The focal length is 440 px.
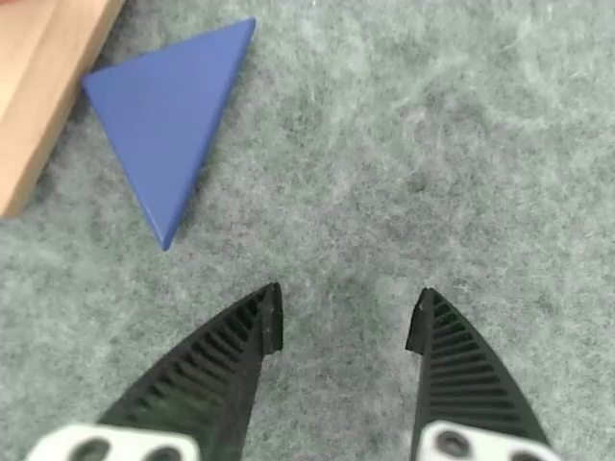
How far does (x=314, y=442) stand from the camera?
0.439 ft

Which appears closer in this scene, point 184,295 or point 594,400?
point 184,295

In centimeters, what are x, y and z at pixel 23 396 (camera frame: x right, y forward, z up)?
(-7.4, 11.6, -4.5)

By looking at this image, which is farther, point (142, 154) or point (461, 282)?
point (461, 282)

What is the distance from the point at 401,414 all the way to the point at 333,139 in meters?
0.090

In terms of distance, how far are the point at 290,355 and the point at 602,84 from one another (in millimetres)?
145

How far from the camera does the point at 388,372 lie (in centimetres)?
13.9

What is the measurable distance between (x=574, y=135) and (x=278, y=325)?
0.404 ft

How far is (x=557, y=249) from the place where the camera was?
0.504ft

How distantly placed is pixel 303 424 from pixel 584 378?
105 millimetres

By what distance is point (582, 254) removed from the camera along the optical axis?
15.6 cm

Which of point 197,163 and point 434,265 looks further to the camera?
point 434,265

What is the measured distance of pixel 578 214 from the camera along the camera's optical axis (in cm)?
15.5

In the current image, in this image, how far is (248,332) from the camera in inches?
4.10

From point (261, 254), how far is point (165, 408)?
0.185ft

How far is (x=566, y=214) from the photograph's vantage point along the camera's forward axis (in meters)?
0.154

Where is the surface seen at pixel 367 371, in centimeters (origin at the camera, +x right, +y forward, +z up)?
(2.0, 13.8, -4.6)

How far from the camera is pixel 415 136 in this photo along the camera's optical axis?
140mm

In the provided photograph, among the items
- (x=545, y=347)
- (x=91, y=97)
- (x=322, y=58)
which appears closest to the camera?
(x=91, y=97)

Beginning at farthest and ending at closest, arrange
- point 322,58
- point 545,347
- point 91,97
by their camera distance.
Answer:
point 545,347 → point 322,58 → point 91,97

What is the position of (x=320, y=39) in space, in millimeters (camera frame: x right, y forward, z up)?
(5, 133, 56)

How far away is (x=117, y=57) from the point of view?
0.121m
